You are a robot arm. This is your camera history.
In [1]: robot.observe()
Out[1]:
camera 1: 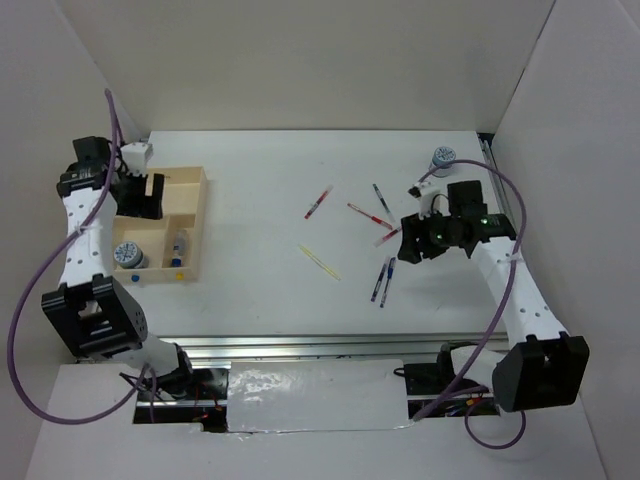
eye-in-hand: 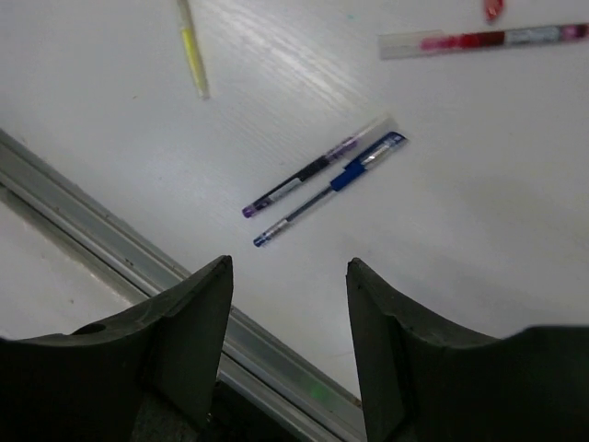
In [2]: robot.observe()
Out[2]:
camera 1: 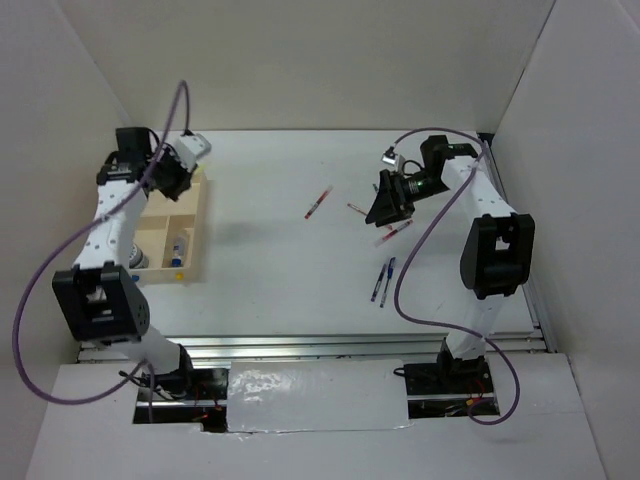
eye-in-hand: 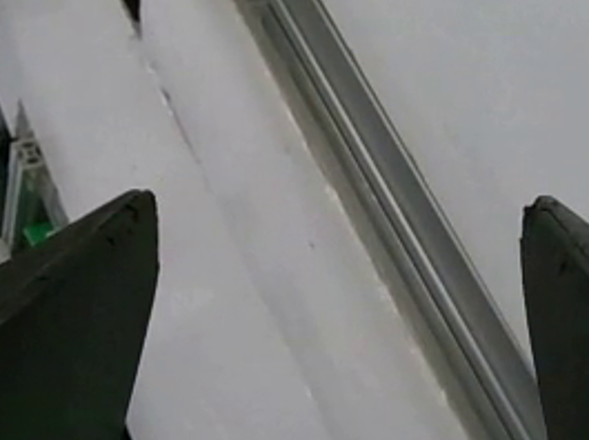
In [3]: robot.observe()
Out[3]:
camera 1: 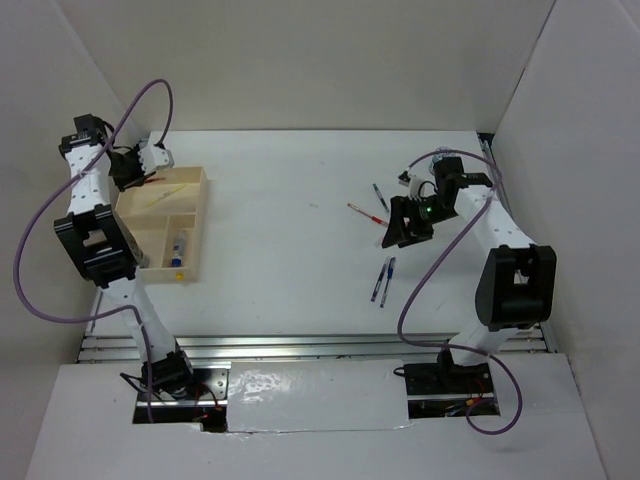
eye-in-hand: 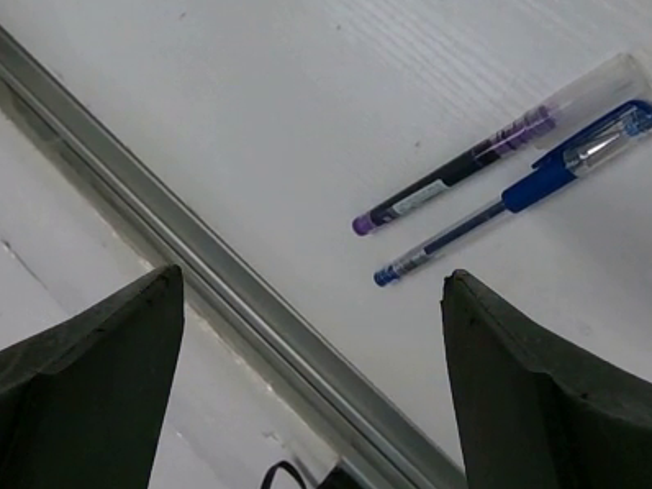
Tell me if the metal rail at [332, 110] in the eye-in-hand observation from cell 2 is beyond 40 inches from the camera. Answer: No
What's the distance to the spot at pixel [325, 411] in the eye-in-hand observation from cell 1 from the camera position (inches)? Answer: 13.3 inches, roughly.
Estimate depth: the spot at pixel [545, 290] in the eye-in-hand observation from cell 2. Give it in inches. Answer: Roughly 5.0 inches from the viewpoint.
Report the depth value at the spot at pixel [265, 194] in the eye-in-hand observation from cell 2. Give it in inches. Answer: Roughly 21.3 inches from the viewpoint.
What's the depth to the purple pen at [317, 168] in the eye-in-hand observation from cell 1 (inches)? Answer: The depth is 11.1 inches.
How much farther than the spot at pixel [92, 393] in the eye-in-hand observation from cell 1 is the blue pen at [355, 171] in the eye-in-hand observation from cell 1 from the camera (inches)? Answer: The blue pen at [355, 171] in the eye-in-hand observation from cell 1 is 8.7 inches farther back.
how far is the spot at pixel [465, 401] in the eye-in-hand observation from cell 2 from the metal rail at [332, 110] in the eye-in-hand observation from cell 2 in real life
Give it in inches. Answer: roughly 6.3 inches
